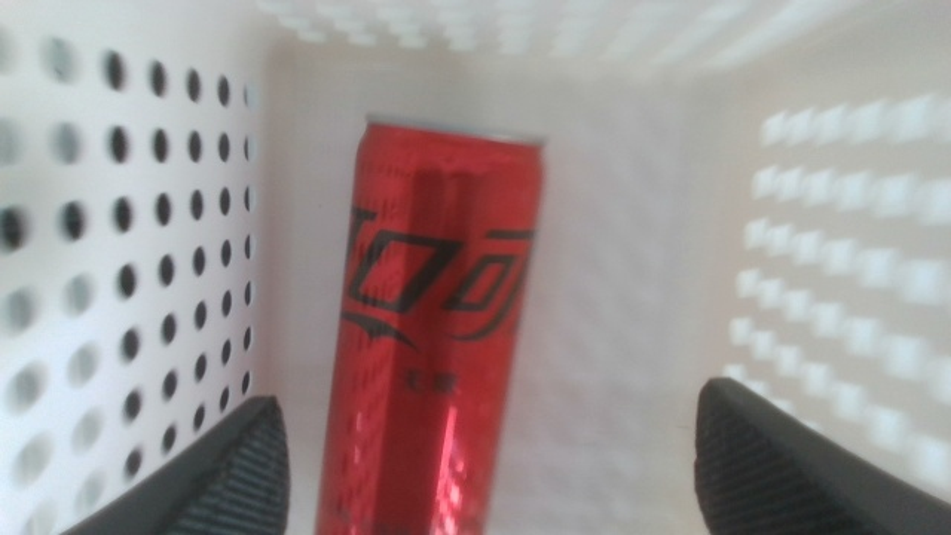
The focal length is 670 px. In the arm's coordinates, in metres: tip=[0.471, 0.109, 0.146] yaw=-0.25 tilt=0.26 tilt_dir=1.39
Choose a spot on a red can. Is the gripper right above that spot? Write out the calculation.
Red can: at (439, 318)
Spot straight below the gripper: (496, 343)
Gap right in the picture ≈ -0.017 m
Gap up in the picture ≈ 0.009 m
Picture right, in the arm's axes = (cos(yaw), sin(yaw)) = (cos(-0.25), sin(-0.25)) = (0.969, -0.247)
Picture up, in the arm's axes = (-sin(yaw), cos(yaw)) = (0.247, 0.969)
Move = gap right × picture right + gap up × picture up = -0.017 × (0.969, -0.247) + 0.009 × (0.247, 0.969) = (-0.014, 0.013) m
Target = tip + move = (0.471, 0.109) + (-0.014, 0.013) = (0.457, 0.122) m
Distance to move = √((-0.014)² + 0.013²) = 0.019 m
Lined up (within 0.02 m)? 0.019 < 0.02, so yes
